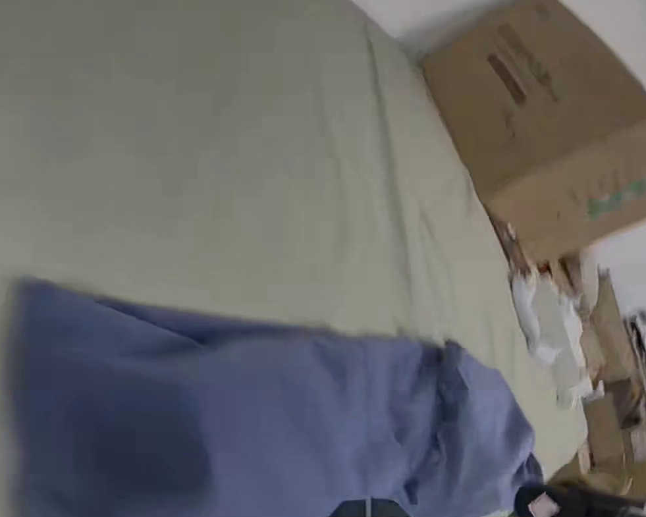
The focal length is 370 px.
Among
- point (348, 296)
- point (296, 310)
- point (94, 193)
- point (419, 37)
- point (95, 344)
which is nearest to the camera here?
point (95, 344)

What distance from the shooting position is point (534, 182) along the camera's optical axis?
77.3cm

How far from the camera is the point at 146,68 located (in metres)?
0.24

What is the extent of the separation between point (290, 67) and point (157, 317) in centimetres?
34.2

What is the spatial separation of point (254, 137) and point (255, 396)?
0.20 meters

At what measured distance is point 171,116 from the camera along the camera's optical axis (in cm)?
24.1

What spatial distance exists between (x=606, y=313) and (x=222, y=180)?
5.871ft

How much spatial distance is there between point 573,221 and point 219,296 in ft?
3.10

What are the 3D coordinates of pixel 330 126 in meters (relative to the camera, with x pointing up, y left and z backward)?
(0.147, -0.006, -0.404)

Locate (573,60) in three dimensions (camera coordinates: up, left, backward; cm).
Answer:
(57.8, -62.6, -78.1)

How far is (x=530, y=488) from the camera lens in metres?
0.24

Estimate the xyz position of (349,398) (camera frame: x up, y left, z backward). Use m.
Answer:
(-0.092, -0.017, -0.235)

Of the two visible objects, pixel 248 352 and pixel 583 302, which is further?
pixel 583 302

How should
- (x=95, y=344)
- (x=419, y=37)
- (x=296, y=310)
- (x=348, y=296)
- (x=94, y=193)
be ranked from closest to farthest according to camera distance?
1. (x=95, y=344)
2. (x=94, y=193)
3. (x=296, y=310)
4. (x=348, y=296)
5. (x=419, y=37)

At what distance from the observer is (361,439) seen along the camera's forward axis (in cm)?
22.5

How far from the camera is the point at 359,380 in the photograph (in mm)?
248

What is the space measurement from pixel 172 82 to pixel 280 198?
12.4 centimetres

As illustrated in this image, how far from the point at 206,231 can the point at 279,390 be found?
0.337 ft

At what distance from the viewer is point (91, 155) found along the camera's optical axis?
185 millimetres

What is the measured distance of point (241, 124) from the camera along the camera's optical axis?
29.2 cm

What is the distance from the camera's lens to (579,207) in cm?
78.0

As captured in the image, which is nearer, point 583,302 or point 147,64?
point 147,64
